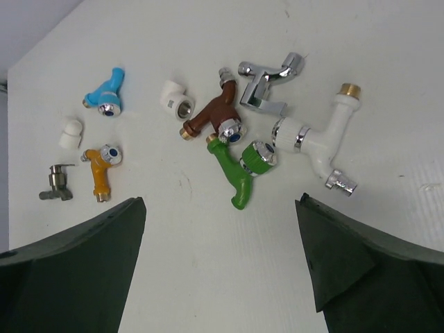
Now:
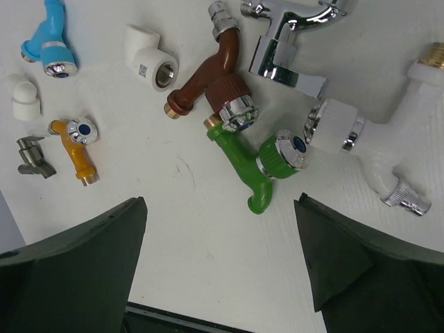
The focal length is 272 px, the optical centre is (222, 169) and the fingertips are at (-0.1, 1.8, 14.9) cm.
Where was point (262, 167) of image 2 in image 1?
[244, 164]
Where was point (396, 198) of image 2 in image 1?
[333, 179]
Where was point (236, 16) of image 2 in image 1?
[235, 75]
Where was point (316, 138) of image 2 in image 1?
[278, 137]
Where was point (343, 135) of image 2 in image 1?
[295, 135]
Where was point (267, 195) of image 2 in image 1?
[246, 191]
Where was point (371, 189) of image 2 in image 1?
[316, 175]
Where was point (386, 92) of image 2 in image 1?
[322, 116]
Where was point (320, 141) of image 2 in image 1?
[281, 140]
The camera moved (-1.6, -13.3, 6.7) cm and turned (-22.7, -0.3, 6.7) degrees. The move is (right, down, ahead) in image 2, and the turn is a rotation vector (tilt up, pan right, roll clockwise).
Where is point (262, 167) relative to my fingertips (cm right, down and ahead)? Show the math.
In image 1: (244, 164)
Lens distortion: small
With the camera's turn undone = (244, 164) rotated by (22.7, 0.3, -6.7) degrees = (240, 47)
Disparity in y = 47 - 167 = -120 px
Pixels from centre = 47 - 169 = -122 px
Depth = (focal length * move down - pixels from centre * move ahead) / disparity = (272 * (-13.3) - (-122) * 6.7) / (-120) = (-3617.6 - (-817.4)) / (-120) = -2800.2 / (-120) = 23.3 cm
Right of the camera = (x - centre x) * depth / focal length = (262 - 222) * 23.3 / 272 = 3.4 cm
Down from the camera = (y - centre y) * depth / focal length = (167 - 169) * 23.3 / 272 = -0.2 cm
From the fingertips = (right, down, depth) - fingertips = (3.4, -0.2, 23.3) - (-0.1, 1.8, 14.9) = (3.5, -2.0, 8.4) cm
Between the fingers? no
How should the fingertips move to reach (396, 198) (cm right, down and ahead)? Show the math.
In image 1: (333, 179)
Lens distortion: small
With the camera's turn undone = (333, 179) rotated by (22.7, 0.3, -6.7) degrees = (337, 52)
Disparity in y = 52 - 198 = -146 px
Pixels from centre = 52 - 169 = -117 px
Depth = (focal length * move down - pixels from centre * move ahead) / disparity = (272 * (-13.3) - (-117) * 6.7) / (-146) = (-3617.6 - (-783.9)) / (-146) = -2833.7 / (-146) = 19.4 cm
Right of the camera = (x - centre x) * depth / focal length = (396 - 222) * 19.4 / 272 = 12.4 cm
Down from the camera = (y - centre y) * depth / focal length = (198 - 169) * 19.4 / 272 = 2.1 cm
From the fingertips = (right, down, depth) - fingertips = (12.4, 2.1, 19.4) - (-0.1, 1.8, 14.9) = (12.5, 0.3, 4.5) cm
Between the fingers? no
